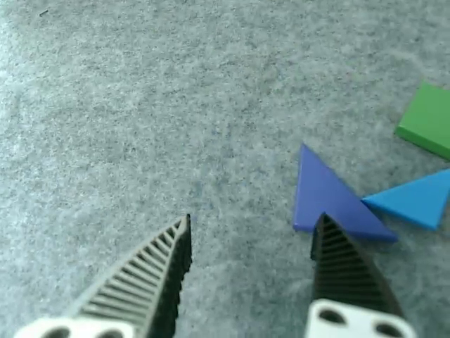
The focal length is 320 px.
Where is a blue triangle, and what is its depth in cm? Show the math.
Location: (415, 201)
Edges: (405, 183), (419, 225)
Span in pixels = sqrt((419 - 405)^2 + (225 - 183)^2) = 44 px
Real span ≈ 1.9 cm
Distance = focal length * real span / span in pixels = 320 * 1.9 / 44 = 13.8 cm
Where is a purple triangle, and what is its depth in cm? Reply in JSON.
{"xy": [320, 193], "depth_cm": 14.4}
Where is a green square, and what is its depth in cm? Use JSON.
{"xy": [429, 120], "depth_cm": 14.9}
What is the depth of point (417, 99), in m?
0.152
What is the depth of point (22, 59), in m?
0.229
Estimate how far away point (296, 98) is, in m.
0.174
